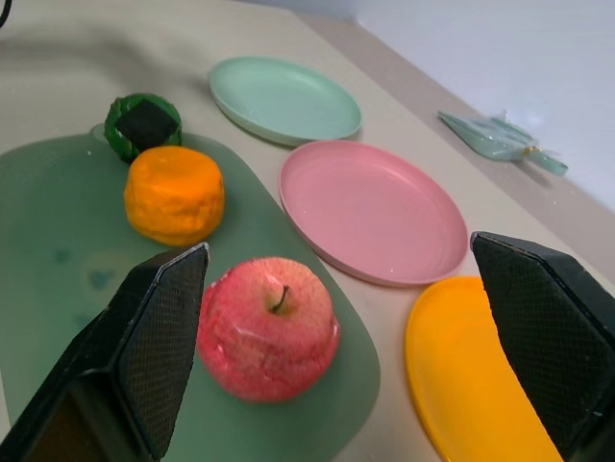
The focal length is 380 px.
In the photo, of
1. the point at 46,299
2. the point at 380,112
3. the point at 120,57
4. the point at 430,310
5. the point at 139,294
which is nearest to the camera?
the point at 139,294

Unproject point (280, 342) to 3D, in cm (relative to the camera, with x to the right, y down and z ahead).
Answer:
(-1.1, 5.7, 19.0)

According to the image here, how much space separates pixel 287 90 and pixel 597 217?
0.497 meters

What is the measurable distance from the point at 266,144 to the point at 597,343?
0.386 m

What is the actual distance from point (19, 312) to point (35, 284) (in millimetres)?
20

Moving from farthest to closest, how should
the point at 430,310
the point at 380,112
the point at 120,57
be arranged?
the point at 380,112 > the point at 120,57 > the point at 430,310

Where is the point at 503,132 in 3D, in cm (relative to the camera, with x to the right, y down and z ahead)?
(33.7, -16.3, 63.2)

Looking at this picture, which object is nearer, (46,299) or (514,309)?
(514,309)

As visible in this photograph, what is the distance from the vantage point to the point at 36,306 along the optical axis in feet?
0.755

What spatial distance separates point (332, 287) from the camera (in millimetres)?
307

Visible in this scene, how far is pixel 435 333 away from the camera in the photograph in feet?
0.998

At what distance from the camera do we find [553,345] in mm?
70

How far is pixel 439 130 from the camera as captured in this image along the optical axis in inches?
23.59

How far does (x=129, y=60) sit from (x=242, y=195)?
0.829 ft

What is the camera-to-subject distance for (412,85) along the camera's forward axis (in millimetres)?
710

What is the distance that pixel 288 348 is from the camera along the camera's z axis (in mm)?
191

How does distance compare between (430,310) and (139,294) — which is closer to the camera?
(139,294)

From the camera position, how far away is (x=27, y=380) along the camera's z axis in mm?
203

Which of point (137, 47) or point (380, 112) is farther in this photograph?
point (380, 112)

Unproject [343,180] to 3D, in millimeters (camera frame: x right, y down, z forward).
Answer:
(45, -54, 416)

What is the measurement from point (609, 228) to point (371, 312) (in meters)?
0.471

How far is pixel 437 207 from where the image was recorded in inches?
16.48

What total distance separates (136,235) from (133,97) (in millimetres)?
111
